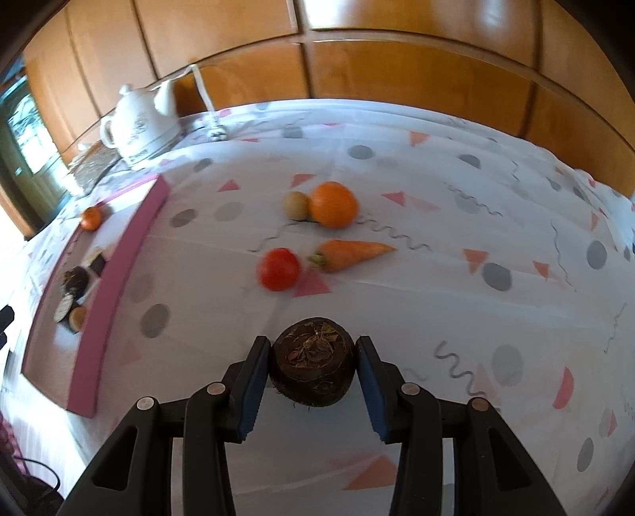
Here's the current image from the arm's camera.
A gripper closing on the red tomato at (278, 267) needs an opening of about 2.7 centimetres.
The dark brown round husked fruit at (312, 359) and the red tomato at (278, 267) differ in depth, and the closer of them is the dark brown round husked fruit.
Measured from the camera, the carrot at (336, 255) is 16.6 centimetres away.
